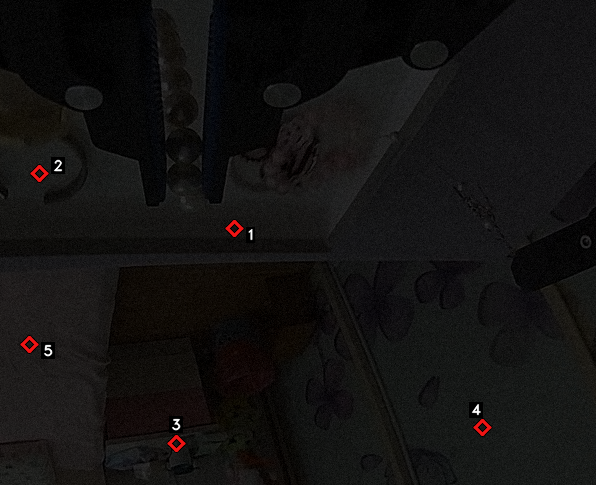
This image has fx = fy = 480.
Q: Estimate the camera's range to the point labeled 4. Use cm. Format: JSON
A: {"value_cm": 123.7}
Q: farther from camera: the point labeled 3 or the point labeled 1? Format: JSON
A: {"value": "point labeled 3"}
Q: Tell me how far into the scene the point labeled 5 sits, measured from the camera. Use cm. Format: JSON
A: {"value_cm": 94.2}
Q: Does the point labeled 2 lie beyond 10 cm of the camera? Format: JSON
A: {"value": true}
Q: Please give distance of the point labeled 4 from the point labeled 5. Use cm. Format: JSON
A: {"value_cm": 122.4}
